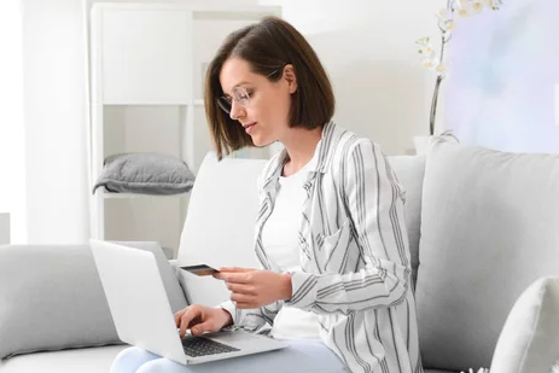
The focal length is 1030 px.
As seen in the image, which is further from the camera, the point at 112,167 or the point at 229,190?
the point at 112,167

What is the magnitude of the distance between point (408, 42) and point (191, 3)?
0.97 metres

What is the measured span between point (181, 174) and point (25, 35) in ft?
2.76

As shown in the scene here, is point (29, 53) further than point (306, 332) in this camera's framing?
Yes

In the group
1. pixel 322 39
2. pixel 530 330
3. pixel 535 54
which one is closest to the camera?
pixel 530 330

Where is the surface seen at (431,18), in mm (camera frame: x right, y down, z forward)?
(592, -653, 4014)

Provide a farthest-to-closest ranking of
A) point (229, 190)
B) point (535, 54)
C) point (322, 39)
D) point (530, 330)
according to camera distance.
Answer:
point (322, 39) > point (535, 54) > point (229, 190) > point (530, 330)

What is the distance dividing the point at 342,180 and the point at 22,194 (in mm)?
2394

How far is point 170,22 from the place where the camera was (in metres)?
3.95

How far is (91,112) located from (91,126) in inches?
2.1

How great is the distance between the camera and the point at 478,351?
196 centimetres

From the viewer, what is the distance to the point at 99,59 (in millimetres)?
3912

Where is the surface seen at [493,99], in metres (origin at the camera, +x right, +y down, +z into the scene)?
(0.78, -0.32, 3.78)

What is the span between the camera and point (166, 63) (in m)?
3.95

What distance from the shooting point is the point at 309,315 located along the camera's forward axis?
1967 mm

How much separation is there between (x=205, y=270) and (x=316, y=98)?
0.47 metres

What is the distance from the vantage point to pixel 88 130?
408 centimetres

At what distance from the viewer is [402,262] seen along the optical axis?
6.07 feet

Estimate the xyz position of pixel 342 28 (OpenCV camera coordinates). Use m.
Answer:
(0.26, -0.66, 4.30)

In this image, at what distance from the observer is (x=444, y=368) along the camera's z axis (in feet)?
6.80

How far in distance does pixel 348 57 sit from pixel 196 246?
73.7 inches

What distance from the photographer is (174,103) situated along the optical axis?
3.95 m
